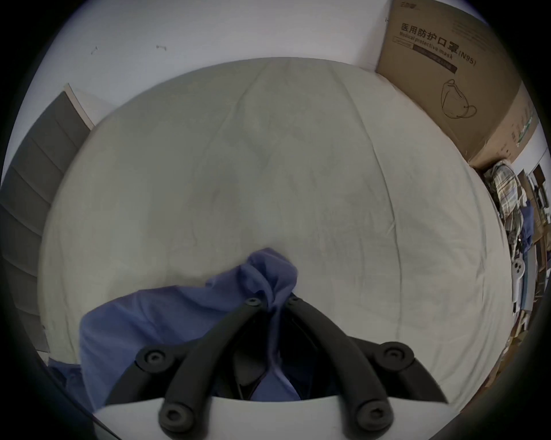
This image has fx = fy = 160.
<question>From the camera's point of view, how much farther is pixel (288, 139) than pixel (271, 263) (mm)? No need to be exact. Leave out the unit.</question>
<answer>76</answer>
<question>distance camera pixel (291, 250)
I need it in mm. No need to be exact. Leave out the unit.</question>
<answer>137</answer>
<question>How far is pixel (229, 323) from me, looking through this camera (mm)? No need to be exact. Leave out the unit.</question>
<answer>65</answer>
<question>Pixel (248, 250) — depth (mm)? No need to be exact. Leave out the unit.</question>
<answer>138</answer>
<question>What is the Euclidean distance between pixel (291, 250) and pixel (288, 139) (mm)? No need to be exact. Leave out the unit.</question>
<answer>143</answer>
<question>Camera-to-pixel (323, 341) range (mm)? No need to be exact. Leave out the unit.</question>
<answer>53</answer>
